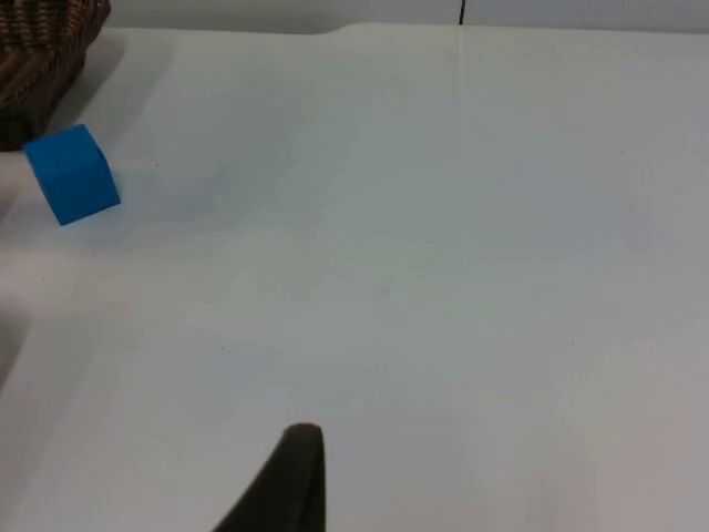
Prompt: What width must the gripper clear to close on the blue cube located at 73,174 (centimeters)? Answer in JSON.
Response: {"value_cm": 5.0}

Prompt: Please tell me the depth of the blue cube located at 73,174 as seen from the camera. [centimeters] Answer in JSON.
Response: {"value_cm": 50.9}

